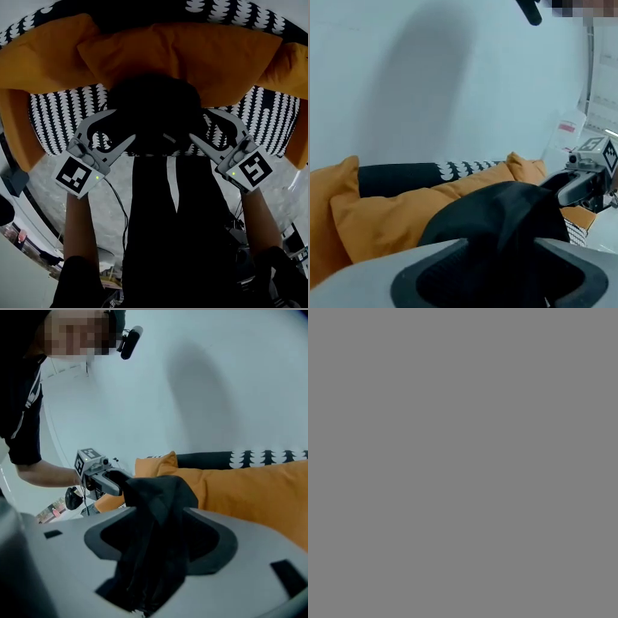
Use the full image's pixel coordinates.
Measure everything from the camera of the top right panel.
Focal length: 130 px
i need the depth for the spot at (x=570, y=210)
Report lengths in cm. ~62.9 cm
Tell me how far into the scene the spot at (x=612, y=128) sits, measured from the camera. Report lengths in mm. ~2737 mm
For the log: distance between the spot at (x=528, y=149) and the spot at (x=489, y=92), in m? ~0.602 m
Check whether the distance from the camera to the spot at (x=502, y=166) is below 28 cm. no
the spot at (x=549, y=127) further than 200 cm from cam no
